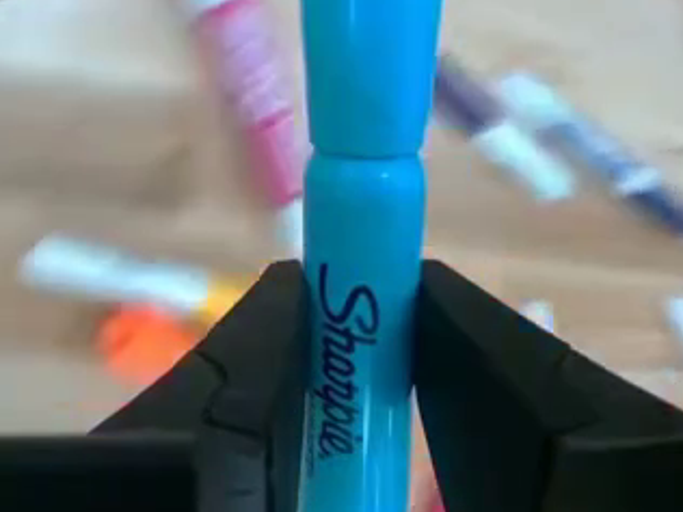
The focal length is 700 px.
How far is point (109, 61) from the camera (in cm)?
20.6
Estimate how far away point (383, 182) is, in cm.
8.8
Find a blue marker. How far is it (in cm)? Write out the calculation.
Position in the image: (370, 191)
Endpoints: (302, 238), (421, 239)
Apparent size = sqrt((421 - 302)**2 + (239 - 238)**2) = 119 px
Real size ~ 1.6 cm
Depth = focal length * real size / apparent size = 700 * 1.6 / 119 = 9.4 cm
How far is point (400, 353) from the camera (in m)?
0.095
